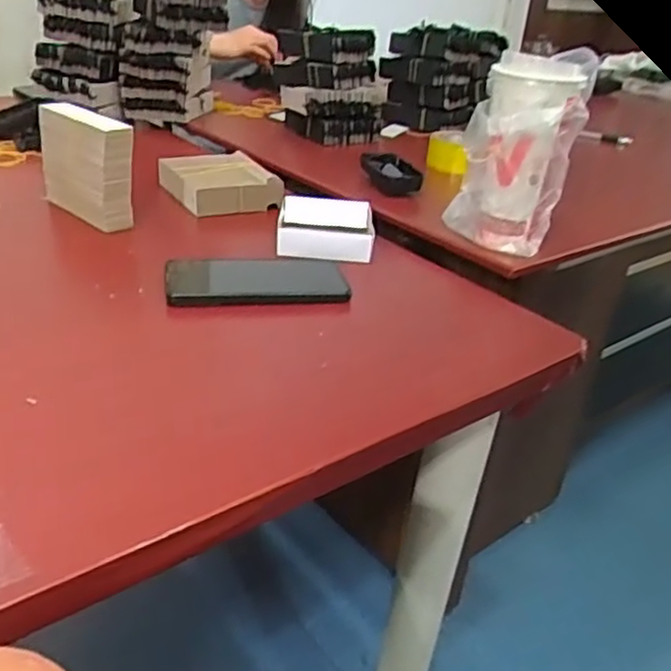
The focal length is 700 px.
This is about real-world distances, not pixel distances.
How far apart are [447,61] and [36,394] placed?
850mm

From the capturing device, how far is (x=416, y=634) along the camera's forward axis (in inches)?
29.94

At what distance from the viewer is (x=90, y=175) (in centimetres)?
69.7

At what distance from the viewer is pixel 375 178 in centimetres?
84.1

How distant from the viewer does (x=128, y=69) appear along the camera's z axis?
1033mm

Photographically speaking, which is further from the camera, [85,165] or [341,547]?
[341,547]

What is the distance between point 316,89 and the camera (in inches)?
39.44

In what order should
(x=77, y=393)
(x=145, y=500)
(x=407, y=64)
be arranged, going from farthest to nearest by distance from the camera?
(x=407, y=64) > (x=77, y=393) > (x=145, y=500)

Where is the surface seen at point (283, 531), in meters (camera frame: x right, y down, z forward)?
(-0.103, 0.385, 1.384)

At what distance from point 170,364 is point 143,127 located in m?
0.768

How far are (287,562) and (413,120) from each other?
845mm

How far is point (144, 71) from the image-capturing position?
3.387 feet

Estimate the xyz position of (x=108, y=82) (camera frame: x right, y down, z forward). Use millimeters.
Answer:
(-339, -378, 1050)

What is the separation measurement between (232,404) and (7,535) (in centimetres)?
16.2

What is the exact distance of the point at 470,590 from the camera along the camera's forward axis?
1.397 m

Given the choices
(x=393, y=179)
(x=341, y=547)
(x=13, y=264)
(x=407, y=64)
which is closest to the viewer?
(x=13, y=264)

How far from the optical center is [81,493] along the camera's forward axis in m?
0.397

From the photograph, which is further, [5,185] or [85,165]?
[5,185]

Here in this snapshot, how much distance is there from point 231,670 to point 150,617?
0.157 m

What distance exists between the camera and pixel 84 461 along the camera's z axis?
417mm

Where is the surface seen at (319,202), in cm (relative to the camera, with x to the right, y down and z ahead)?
(-1.8, -14.7, 77.7)

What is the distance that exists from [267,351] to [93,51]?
71.4cm

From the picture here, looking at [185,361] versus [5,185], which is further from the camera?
[5,185]
